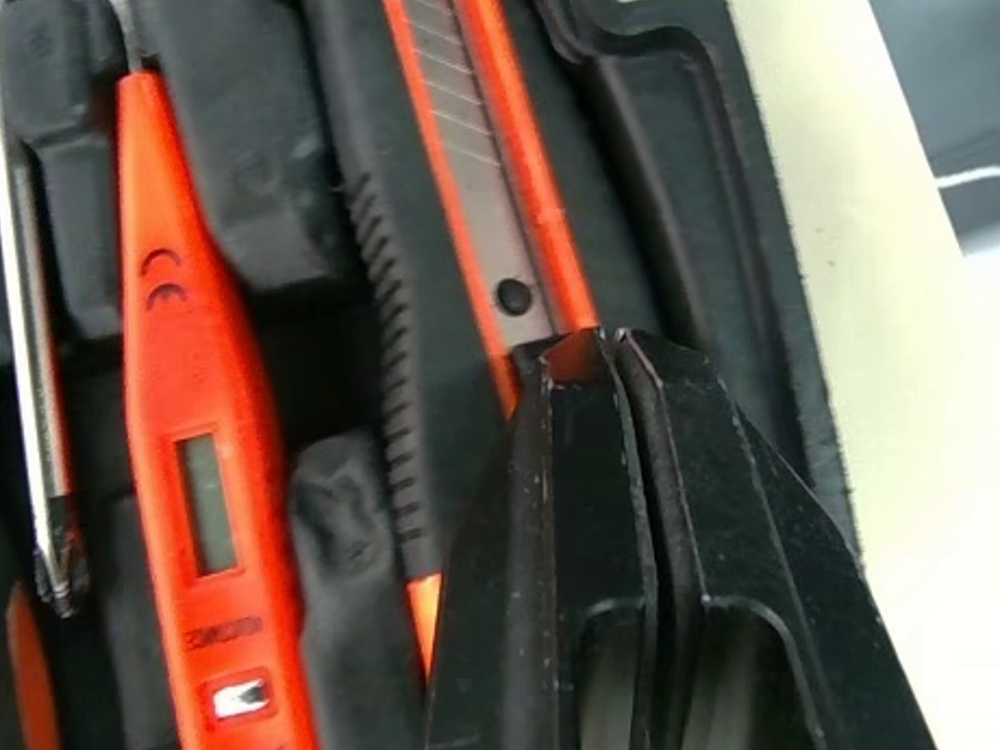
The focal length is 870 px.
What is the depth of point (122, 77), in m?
0.119
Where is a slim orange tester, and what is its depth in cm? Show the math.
Pixel: (196, 446)
Opposite edges: (127, 408), (268, 385)
Size in pixels = sqrt((268 - 127)**2 + (408 - 385)**2) = 143 px
True size ~ 1.7 cm
Depth = focal length * true size / size in pixels = 870 * 1.7 / 143 = 10.3 cm
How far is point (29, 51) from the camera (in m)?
0.115
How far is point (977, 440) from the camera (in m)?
0.126
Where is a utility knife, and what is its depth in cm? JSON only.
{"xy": [435, 118], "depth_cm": 10.9}
